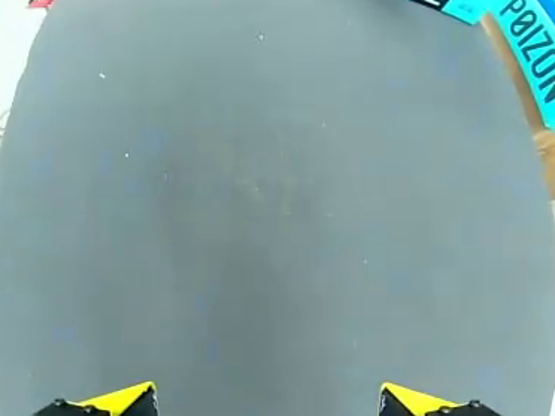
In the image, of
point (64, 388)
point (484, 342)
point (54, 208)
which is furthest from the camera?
point (484, 342)

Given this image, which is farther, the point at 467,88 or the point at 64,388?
the point at 467,88

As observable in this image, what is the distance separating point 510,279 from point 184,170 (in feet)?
1.190

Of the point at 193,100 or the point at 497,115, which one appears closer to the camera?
the point at 193,100

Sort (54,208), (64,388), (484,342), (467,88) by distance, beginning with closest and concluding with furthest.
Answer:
(64,388) < (54,208) < (484,342) < (467,88)

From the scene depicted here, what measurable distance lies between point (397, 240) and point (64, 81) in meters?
0.369

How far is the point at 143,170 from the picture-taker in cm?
24.4

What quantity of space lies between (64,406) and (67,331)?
18.3 centimetres

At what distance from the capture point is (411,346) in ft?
0.792

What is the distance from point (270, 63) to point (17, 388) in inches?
15.48

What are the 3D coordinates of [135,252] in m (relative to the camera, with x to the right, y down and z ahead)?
(-0.111, 0.032, 0.225)

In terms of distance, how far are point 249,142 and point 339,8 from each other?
245 millimetres

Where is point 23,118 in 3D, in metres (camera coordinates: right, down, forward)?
(-0.260, -0.111, 0.241)

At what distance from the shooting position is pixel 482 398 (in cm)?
24.0

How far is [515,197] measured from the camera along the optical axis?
31.6 centimetres

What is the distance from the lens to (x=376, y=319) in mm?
242

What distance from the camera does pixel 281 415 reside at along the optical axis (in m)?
0.208

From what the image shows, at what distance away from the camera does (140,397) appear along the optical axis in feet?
0.270

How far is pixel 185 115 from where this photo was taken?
26.4 centimetres

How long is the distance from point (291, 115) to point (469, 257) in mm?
224

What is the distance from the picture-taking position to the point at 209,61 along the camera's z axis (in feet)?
0.935

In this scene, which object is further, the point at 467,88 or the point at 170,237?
the point at 467,88

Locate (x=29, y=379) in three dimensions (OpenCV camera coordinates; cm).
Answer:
(-21.7, 13.6, 17.7)
